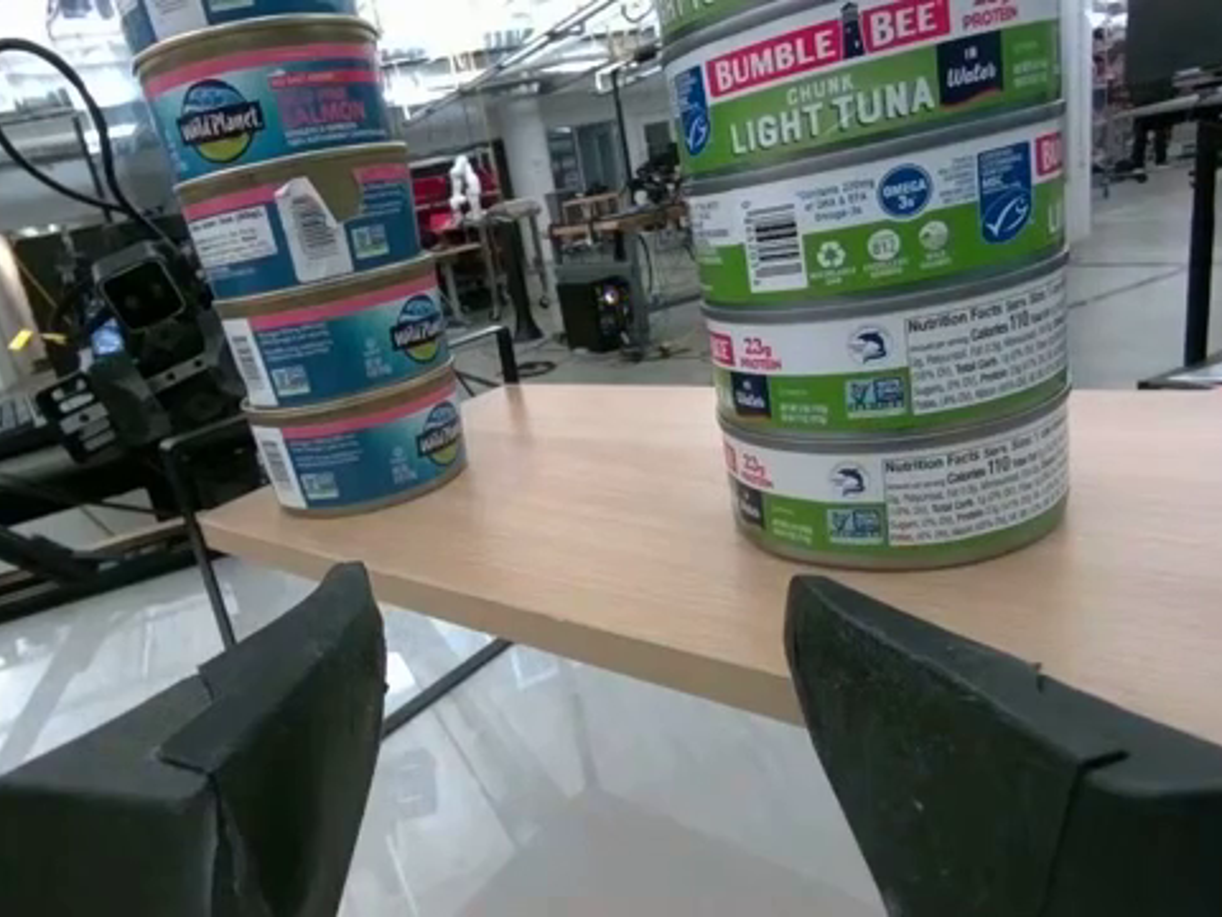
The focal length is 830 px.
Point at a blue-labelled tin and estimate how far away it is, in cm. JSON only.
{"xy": [299, 220], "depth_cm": 27.6}
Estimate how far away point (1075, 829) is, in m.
0.059
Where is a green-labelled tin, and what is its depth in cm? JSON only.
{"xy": [899, 215], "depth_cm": 16.5}
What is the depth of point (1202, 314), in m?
3.194
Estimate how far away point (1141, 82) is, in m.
2.993
